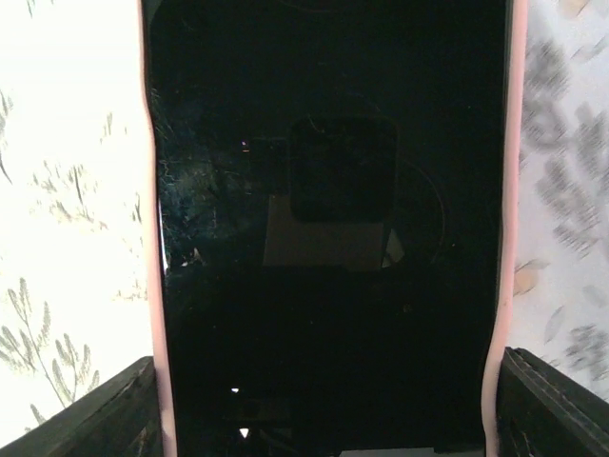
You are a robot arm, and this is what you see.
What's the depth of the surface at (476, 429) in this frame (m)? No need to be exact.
0.08 meters.
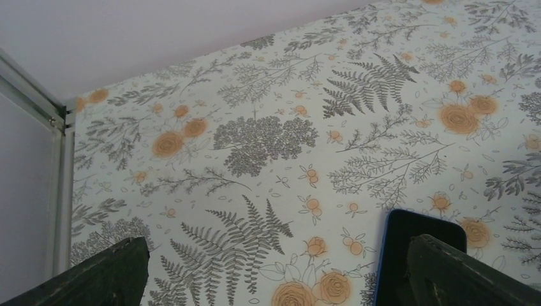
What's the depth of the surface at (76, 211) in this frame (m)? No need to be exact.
0.32 meters.
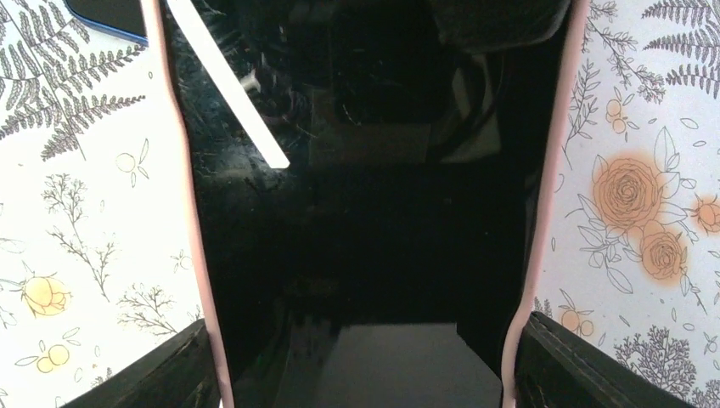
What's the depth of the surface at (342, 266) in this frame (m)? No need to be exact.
0.08 meters.
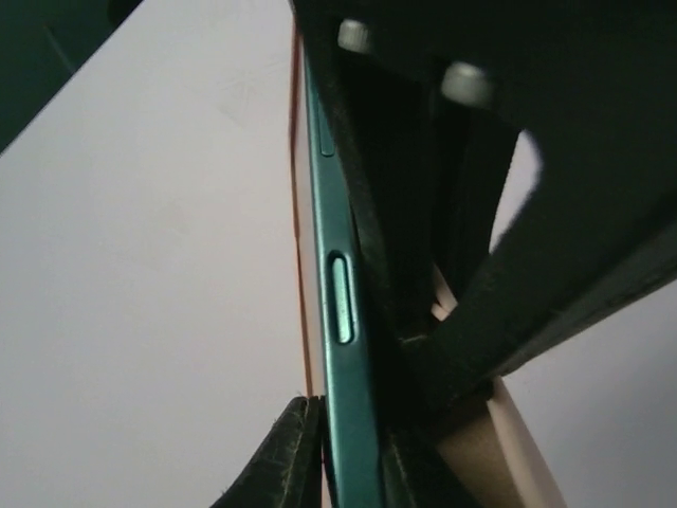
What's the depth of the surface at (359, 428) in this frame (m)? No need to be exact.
0.08 meters.
